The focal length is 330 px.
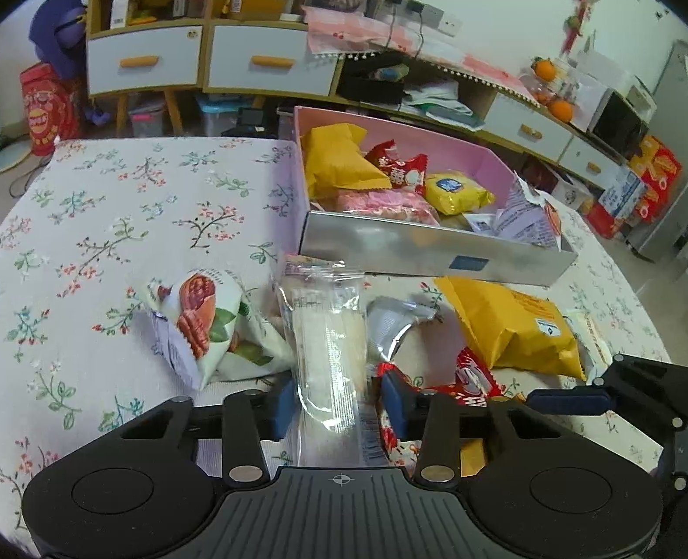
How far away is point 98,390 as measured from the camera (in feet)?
0.423

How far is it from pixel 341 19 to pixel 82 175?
0.863m

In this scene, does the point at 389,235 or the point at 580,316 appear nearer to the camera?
the point at 389,235

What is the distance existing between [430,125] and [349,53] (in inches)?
14.86

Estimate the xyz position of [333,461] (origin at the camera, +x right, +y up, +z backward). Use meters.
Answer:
(-0.005, -0.076, -0.122)

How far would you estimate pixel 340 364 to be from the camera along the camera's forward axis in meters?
0.141

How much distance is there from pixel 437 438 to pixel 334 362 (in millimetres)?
75

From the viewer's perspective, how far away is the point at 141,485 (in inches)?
1.77

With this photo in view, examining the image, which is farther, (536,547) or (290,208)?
(290,208)

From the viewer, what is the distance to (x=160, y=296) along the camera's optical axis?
0.434ft

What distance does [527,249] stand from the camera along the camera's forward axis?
0.754ft

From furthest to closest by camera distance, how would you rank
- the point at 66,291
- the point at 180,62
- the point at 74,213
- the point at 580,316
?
the point at 180,62 > the point at 580,316 > the point at 74,213 > the point at 66,291

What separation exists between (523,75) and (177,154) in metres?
1.475

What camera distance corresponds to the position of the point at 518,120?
3.273 feet

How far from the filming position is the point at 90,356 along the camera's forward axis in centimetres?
13.9

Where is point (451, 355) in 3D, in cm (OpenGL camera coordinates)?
(6.9, -4.8, -19.8)

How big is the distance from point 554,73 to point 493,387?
60.06 inches

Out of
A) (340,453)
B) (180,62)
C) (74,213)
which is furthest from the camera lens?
(180,62)

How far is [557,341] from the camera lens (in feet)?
0.567

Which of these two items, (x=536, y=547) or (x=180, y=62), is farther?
(x=180, y=62)

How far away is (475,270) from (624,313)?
0.899ft

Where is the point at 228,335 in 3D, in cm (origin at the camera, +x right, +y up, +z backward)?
(-4.6, -2.2, -12.3)

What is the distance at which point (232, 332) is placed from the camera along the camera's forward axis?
12.5 cm
